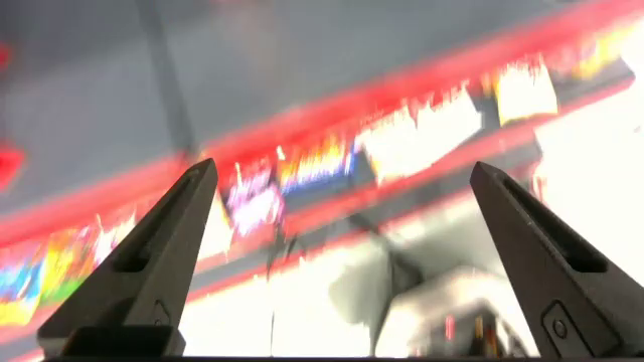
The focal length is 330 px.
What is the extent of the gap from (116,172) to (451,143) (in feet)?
2.064

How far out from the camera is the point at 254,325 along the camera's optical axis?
1.083 meters

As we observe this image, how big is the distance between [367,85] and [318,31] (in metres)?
0.079

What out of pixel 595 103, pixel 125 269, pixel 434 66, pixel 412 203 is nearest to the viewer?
pixel 125 269

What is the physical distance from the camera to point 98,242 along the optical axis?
696 mm

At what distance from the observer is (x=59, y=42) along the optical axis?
14.04 inches

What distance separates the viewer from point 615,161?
1.162m

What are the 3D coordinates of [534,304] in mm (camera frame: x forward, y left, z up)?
(92, -59, -33)

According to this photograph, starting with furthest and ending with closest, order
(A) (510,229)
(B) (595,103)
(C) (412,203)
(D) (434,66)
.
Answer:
1. (C) (412,203)
2. (B) (595,103)
3. (D) (434,66)
4. (A) (510,229)

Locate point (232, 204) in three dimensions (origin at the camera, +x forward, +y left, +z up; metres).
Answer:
(0.700, 0.191, -0.038)

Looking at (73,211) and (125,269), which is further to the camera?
(73,211)

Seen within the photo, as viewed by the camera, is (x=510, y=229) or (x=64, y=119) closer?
(x=510, y=229)

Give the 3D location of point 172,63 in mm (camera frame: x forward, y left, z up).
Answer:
(335, 154, 126)

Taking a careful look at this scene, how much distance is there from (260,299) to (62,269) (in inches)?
22.17

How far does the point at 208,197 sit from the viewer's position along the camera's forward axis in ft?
0.385

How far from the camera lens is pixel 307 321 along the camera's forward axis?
1.110 meters

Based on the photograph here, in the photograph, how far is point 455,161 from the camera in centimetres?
74.2

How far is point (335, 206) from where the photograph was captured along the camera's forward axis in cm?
71.8

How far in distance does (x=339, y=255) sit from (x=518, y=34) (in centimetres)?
92.4

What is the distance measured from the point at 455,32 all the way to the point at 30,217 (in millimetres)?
438

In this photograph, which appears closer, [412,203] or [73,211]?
[73,211]

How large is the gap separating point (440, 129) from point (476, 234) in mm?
607

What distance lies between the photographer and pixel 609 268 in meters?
0.078
